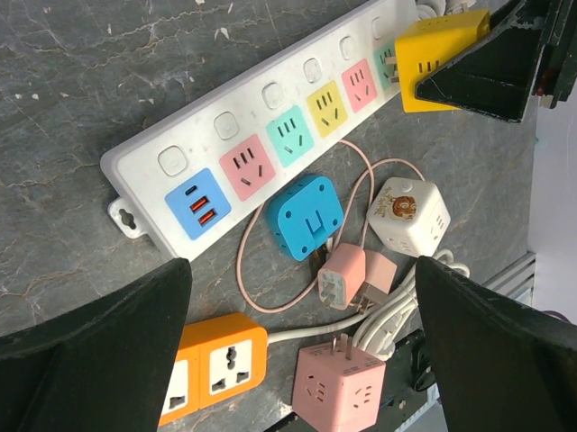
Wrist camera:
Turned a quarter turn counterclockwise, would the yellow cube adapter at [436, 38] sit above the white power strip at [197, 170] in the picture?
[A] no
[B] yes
[B] yes
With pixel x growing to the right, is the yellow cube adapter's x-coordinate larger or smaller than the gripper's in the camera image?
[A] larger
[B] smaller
[A] larger
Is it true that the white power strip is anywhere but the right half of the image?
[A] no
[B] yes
[B] yes
